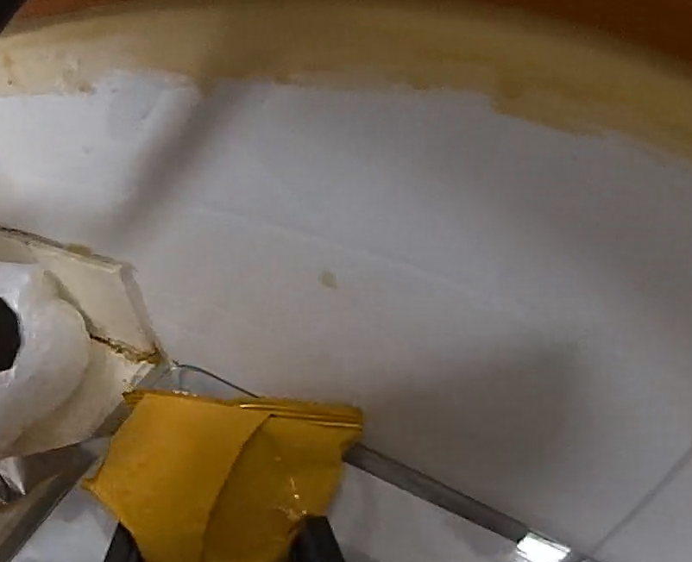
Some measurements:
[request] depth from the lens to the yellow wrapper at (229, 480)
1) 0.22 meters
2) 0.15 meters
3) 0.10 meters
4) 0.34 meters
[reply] 3) 0.10 meters
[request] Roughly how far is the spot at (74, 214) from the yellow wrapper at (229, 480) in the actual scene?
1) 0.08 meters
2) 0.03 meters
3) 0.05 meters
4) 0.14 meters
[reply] 1) 0.08 meters
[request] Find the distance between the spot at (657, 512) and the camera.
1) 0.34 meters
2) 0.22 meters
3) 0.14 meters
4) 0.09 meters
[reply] 4) 0.09 meters
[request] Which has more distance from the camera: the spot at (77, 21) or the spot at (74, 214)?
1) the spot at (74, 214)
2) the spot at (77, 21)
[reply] 1) the spot at (74, 214)
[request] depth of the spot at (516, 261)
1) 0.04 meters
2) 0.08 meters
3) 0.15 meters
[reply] 2) 0.08 meters
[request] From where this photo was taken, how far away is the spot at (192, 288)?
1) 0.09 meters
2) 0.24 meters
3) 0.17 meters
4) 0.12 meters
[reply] 4) 0.12 meters
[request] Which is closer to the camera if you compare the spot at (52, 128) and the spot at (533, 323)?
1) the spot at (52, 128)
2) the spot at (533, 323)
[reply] 2) the spot at (533, 323)
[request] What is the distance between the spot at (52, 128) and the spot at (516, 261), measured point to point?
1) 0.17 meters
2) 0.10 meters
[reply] 2) 0.10 meters
